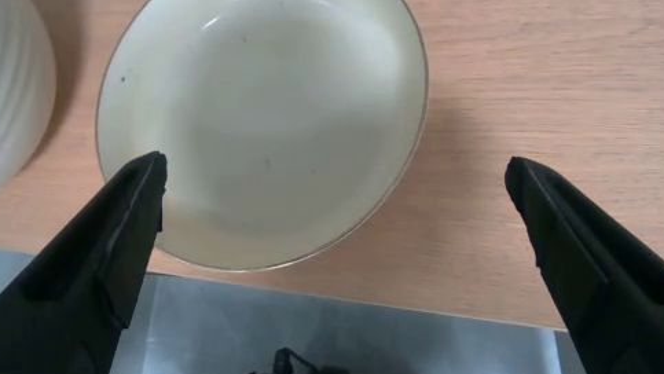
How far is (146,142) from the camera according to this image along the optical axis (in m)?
0.210

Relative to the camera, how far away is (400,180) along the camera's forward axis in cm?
18.3

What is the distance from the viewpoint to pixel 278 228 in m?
0.187

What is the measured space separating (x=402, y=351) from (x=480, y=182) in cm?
79.2

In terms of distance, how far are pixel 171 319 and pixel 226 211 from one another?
2.994 feet

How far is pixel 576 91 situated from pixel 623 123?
2.0 centimetres

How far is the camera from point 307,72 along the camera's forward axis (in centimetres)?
20.5

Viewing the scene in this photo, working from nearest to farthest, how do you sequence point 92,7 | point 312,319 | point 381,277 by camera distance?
1. point 381,277
2. point 92,7
3. point 312,319

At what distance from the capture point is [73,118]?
226 mm

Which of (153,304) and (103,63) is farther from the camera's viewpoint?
(153,304)

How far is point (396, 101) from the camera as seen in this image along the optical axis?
7.55 inches

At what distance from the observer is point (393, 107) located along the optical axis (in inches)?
7.52

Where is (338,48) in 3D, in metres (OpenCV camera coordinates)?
(0.003, -0.063, 0.205)

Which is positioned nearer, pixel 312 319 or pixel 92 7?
pixel 92 7

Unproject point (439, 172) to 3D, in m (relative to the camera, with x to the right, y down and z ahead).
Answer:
(0.042, -0.006, 0.181)

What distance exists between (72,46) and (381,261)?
0.679 feet

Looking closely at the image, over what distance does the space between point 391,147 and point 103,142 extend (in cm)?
13.5

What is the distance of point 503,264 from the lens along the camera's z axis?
0.545 feet

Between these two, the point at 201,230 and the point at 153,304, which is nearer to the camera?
the point at 201,230

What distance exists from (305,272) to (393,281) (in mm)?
35

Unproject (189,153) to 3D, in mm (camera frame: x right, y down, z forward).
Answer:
(-66, -16, 205)

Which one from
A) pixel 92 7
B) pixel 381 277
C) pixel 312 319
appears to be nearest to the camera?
pixel 381 277

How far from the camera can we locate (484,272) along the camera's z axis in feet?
0.546
